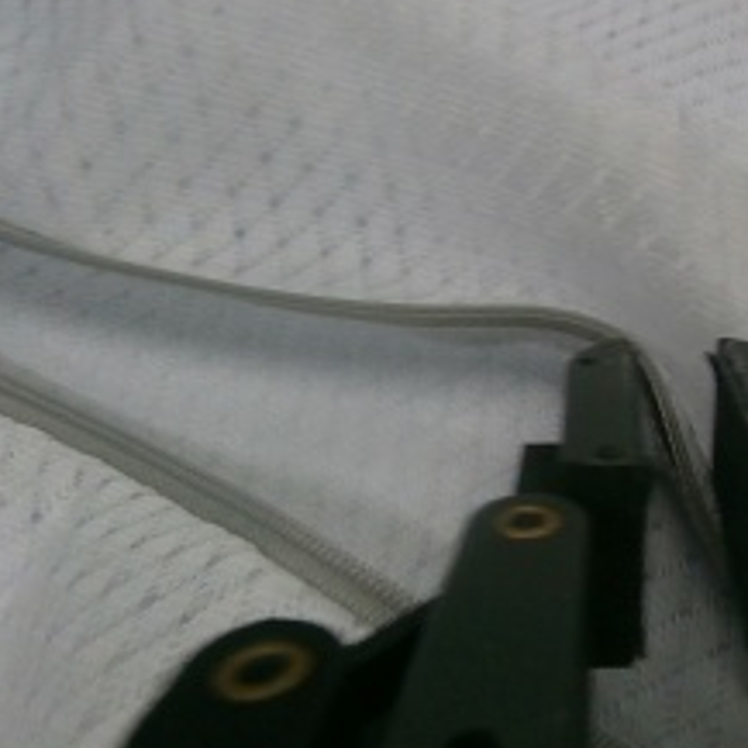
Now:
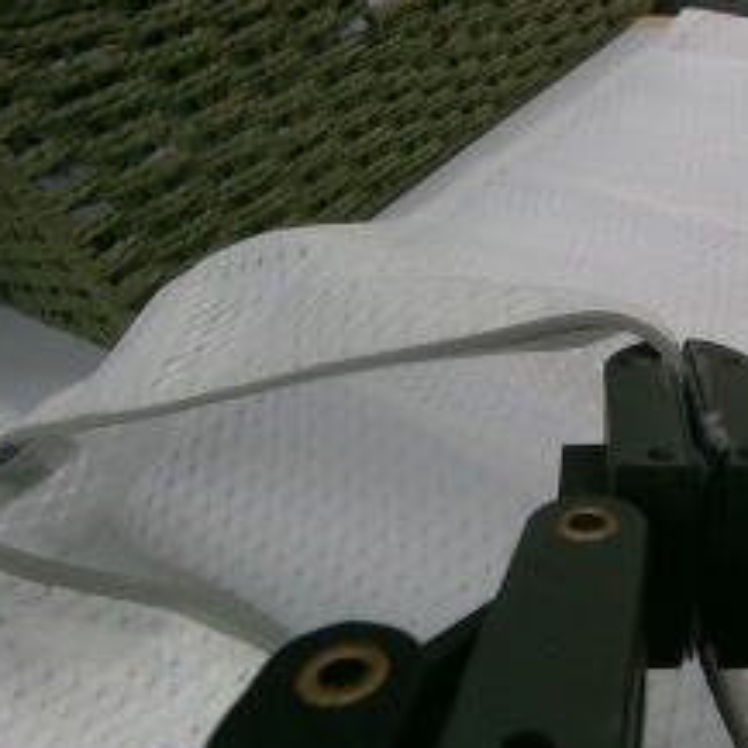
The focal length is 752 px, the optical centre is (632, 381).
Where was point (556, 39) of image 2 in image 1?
out of view
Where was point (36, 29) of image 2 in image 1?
out of view
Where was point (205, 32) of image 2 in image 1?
out of view
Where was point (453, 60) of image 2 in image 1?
out of view
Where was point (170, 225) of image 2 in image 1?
out of view
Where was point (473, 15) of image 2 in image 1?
out of view
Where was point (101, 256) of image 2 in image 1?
out of view
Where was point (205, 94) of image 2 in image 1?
out of view
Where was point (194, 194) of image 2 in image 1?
out of view
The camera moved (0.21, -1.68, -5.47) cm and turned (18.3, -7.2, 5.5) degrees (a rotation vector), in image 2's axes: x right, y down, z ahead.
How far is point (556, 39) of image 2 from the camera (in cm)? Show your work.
In image 1: out of view, so can't triangulate
Depth ≈ 39.7 cm
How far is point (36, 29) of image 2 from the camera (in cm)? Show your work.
In image 1: out of view, so can't triangulate
Depth ≈ 20.9 cm
